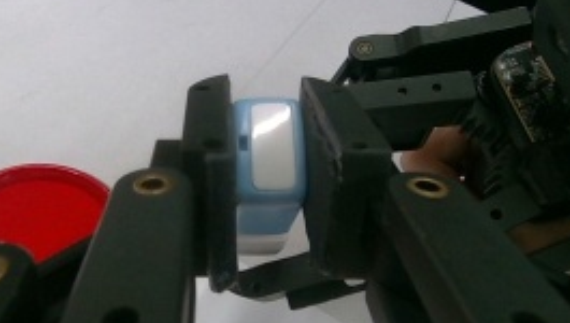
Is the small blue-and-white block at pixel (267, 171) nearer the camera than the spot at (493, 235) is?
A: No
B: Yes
A
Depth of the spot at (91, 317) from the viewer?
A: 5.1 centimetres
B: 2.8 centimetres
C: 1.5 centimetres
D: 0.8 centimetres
A
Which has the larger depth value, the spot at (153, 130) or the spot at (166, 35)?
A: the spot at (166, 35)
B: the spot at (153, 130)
A
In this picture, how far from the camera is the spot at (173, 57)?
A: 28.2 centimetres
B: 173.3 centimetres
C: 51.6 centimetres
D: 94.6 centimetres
A
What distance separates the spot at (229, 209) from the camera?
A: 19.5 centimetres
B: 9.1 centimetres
B
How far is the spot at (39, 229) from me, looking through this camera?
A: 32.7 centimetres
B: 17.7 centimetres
B
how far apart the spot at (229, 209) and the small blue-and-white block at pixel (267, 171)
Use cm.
1.7 centimetres
